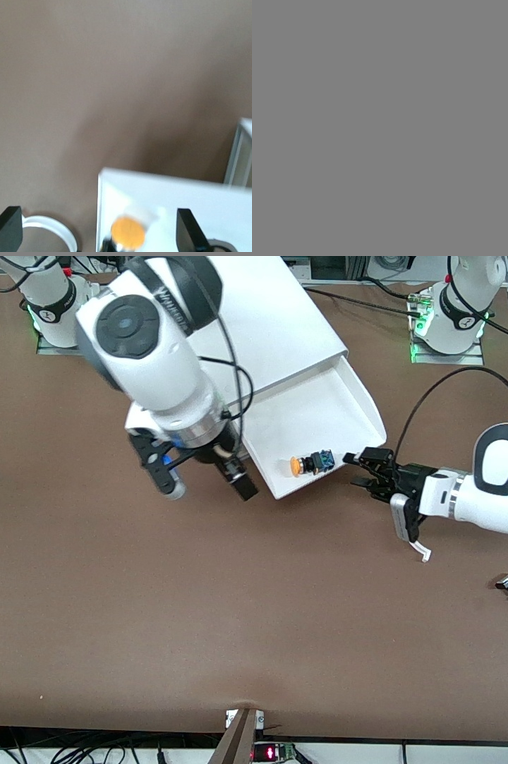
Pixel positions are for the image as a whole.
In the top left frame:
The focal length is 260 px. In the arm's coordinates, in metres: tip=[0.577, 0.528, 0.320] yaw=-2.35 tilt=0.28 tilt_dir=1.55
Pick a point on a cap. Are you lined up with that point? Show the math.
Cap: at (129, 232)
Going straight down, the gripper lands at: (147, 97)
Gap right in the image ≈ 0.002 m
Gap up in the image ≈ -0.100 m
Image right, in the arm's axes = (cos(yaw), sin(yaw)) = (cos(-2.35), sin(-2.35)) = (-0.703, -0.711)
Image up, in the arm's axes = (-sin(yaw), cos(yaw)) = (0.711, -0.703)
Move = gap right · image right + gap up · image up = 0.002 · (-0.703, -0.711) + (-0.100) · (0.711, -0.703) = (-0.073, 0.069) m
Target = tip + move = (0.577, 0.528) + (-0.073, 0.069) = (0.504, 0.597) m
Length of the move = √((-0.073)² + 0.069²) = 0.100 m
Lined up (within 0.02 m)? 0.100 ≥ 0.02, so no
